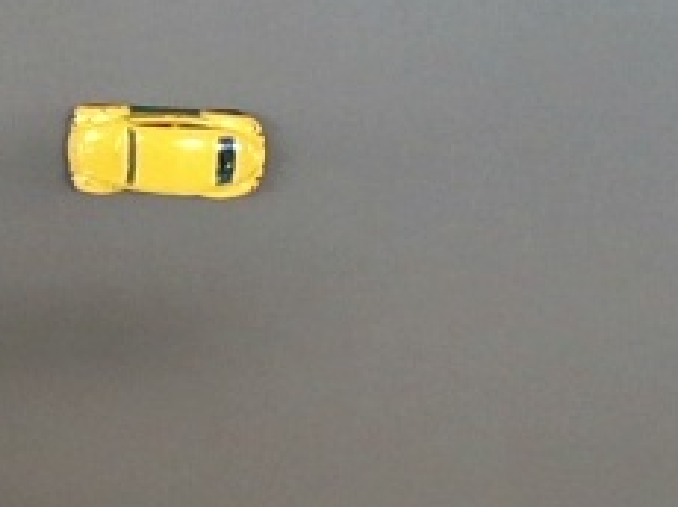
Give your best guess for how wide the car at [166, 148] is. 0.045m.
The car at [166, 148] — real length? 0.105m.
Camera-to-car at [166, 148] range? 0.592m.
